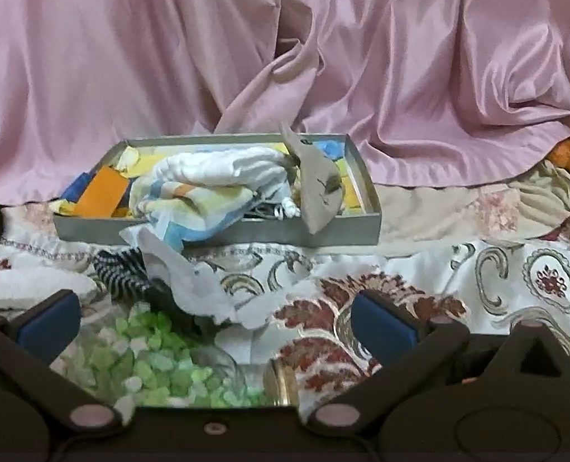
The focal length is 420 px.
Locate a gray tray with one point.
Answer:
(276, 233)

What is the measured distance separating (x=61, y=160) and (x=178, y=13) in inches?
11.96

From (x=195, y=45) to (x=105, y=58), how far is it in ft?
0.484

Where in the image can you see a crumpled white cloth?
(186, 277)

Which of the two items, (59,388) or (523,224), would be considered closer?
(59,388)

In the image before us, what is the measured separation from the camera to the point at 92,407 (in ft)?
0.189

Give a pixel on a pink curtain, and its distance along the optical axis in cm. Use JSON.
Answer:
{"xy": [164, 27], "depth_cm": 60.0}

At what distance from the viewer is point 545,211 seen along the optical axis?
556 mm

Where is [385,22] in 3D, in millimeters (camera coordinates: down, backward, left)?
(-335, -605, -173)

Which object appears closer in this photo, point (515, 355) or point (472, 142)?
point (515, 355)

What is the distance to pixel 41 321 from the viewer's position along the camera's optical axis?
9.6 centimetres

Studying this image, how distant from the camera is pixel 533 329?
0.275 ft

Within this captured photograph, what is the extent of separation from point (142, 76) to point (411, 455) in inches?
26.12

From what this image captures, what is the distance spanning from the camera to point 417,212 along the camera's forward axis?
60.4 centimetres

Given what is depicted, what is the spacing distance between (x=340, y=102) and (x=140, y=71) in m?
0.322

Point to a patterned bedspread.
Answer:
(500,283)

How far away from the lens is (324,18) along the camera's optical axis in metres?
0.623

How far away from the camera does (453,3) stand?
55.0cm

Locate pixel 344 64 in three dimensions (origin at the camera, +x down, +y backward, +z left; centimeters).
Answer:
(-27.2, -64.8, -10.5)

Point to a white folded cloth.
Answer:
(37, 286)

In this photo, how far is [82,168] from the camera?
0.585m

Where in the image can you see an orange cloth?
[103,188]

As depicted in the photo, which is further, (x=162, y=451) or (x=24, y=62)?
(x=24, y=62)
